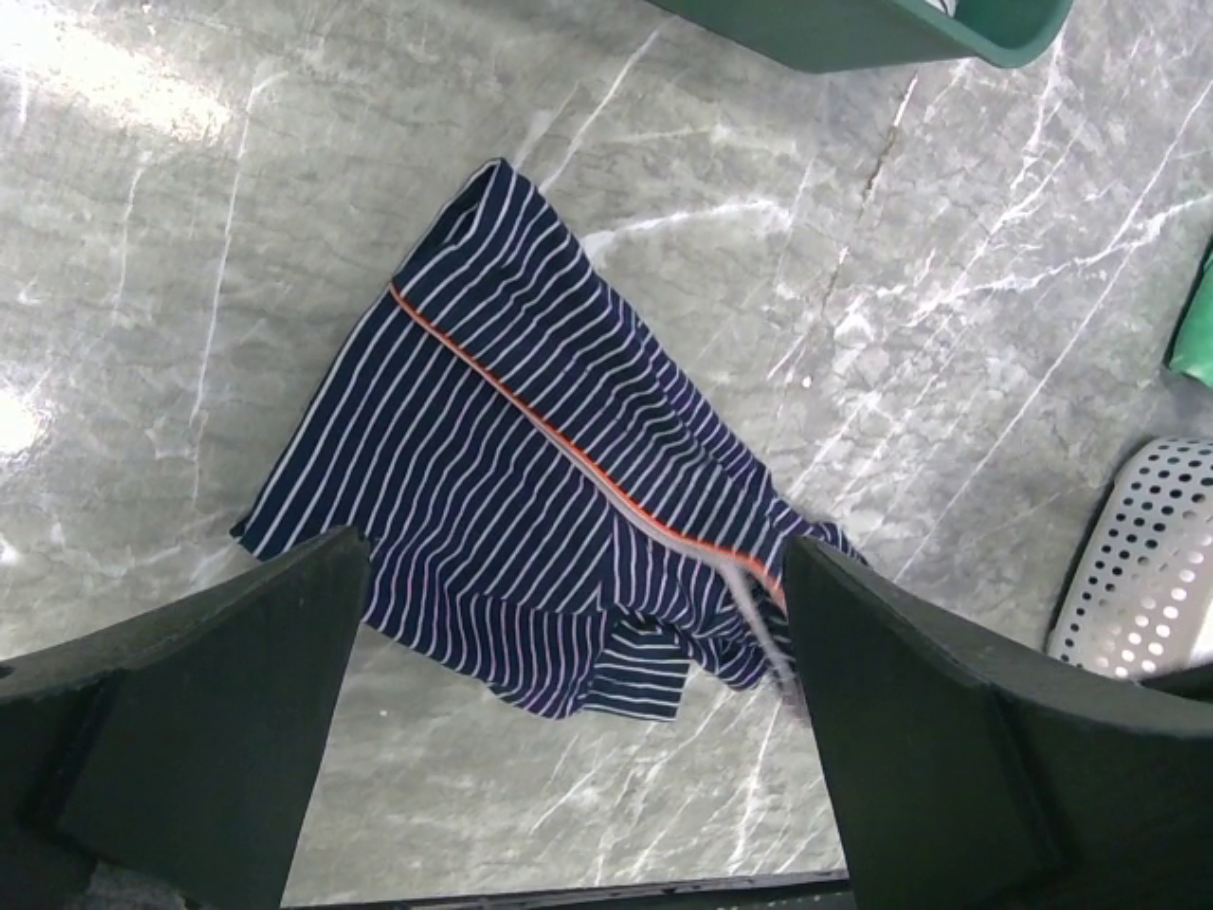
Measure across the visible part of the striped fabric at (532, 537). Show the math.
Real span ≈ 13.3 cm
Edge pixels: (440, 660), (668, 357)
Span in pixels = √((668 − 440)² + (660 − 357)²) = 379 px
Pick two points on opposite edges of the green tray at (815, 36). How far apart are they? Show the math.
Real span ≈ 10.4 cm
Edge pixels: (721, 36), (1056, 36)
Span in pixels = 1056 − 721 = 335 px
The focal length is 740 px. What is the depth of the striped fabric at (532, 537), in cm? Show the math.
Distance = focal length × real span / span in pixels = 740 × 13.3 / 379 = 26.0 cm
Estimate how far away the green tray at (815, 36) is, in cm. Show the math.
Distance = focal length × real span / span in pixels = 740 × 10.4 / 335 = 23.0 cm
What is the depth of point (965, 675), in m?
0.079
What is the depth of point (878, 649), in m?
0.100
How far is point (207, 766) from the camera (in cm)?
9.1
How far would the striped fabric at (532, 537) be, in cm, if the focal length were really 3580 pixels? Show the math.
Distance = focal length × real span / span in pixels = 3580 × 13.3 / 379 = 125.6 cm
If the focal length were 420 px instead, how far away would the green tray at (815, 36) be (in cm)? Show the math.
Distance = focal length × real span / span in pixels = 420 × 10.4 / 335 = 13.0 cm
